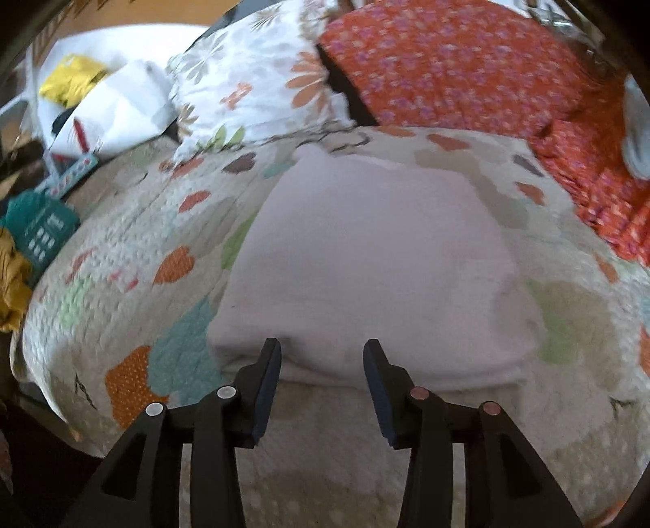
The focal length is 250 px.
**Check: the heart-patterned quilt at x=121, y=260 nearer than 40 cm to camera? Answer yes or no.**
Yes.

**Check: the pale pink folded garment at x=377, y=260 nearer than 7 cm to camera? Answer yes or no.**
No.

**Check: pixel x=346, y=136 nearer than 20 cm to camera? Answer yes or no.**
No.

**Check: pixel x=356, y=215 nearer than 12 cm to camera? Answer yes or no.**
No.

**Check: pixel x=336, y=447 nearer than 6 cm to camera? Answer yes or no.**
No.

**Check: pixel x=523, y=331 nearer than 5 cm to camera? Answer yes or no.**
No.

